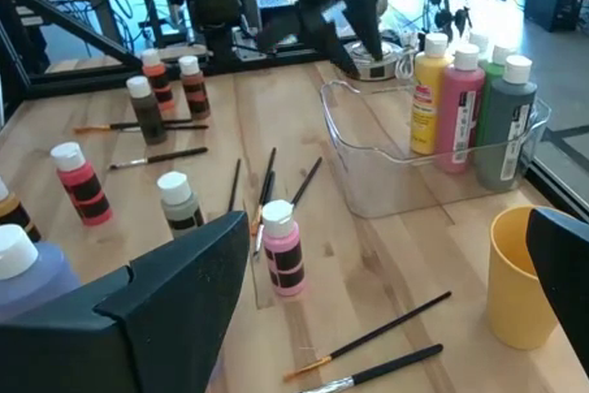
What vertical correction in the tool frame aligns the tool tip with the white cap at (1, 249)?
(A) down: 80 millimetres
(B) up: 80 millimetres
(A) down: 80 millimetres
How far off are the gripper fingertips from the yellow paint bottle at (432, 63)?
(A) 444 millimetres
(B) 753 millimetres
(A) 444 millimetres
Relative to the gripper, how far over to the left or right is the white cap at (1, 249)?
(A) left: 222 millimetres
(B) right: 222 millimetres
(A) left: 222 millimetres
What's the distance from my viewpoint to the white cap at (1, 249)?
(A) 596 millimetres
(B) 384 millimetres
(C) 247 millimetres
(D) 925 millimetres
(C) 247 millimetres
